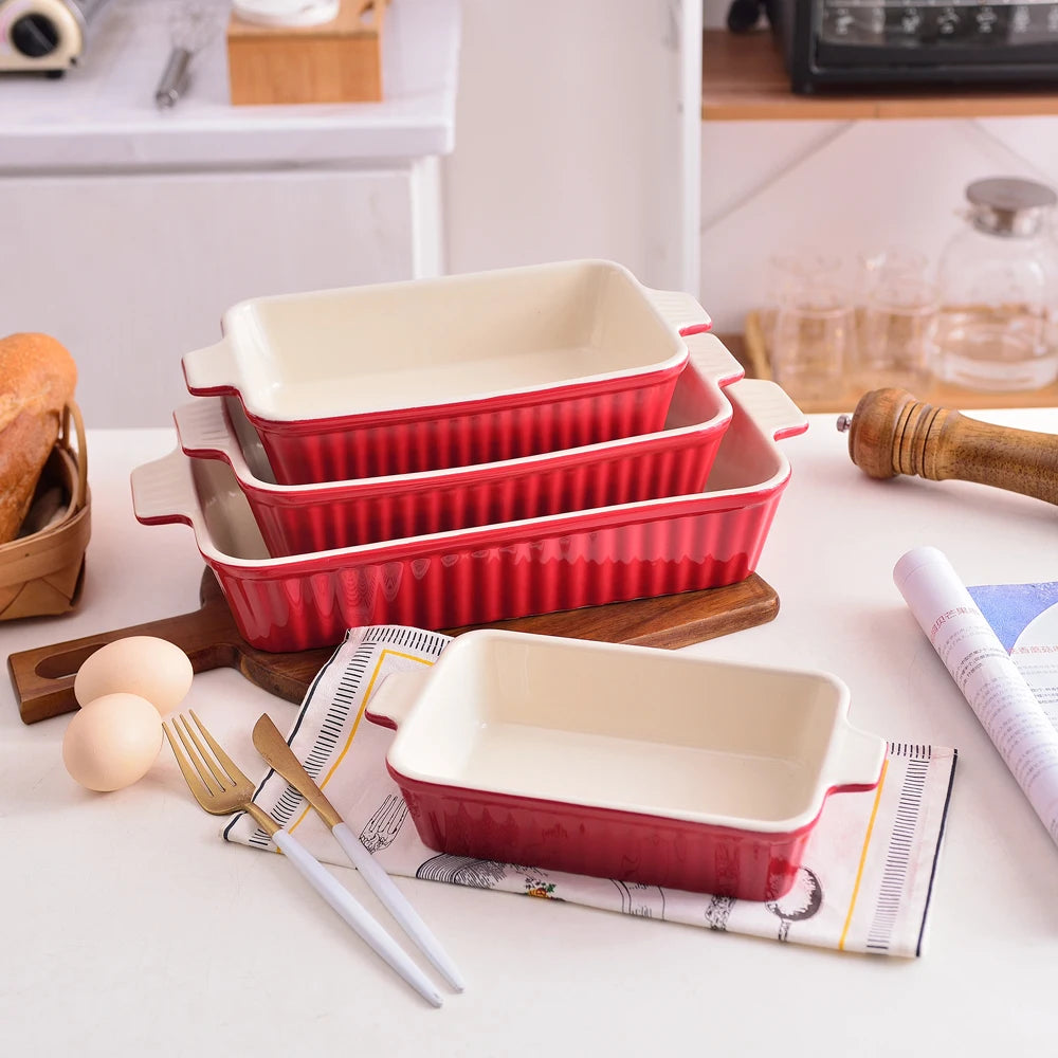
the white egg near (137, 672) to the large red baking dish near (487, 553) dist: 18.2 centimetres
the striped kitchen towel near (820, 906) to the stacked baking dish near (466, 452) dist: 30.1 centimetres
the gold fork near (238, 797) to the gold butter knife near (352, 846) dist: 6.8 centimetres
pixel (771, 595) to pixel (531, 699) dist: 17.5 centimetres
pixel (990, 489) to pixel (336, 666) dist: 42.1 centimetres
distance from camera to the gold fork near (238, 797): 93.5 centimetres
